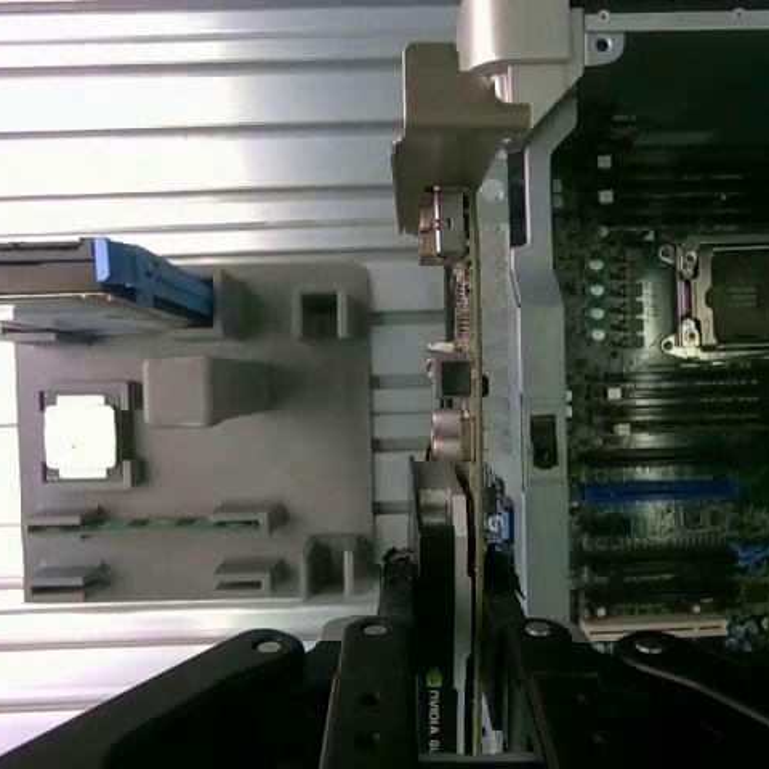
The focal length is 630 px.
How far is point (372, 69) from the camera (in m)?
0.394
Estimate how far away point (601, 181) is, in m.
0.374
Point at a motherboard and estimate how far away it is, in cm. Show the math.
Pixel: (747, 284)
Opposite edges: (741, 148), (741, 651)
Size in pixels = 651 - 148 = 503 px
Real size ~ 30.6 cm
Depth = focal length * real size / size in pixels = 630 * 30.6 / 503 = 38.3 cm
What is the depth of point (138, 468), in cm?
39.0
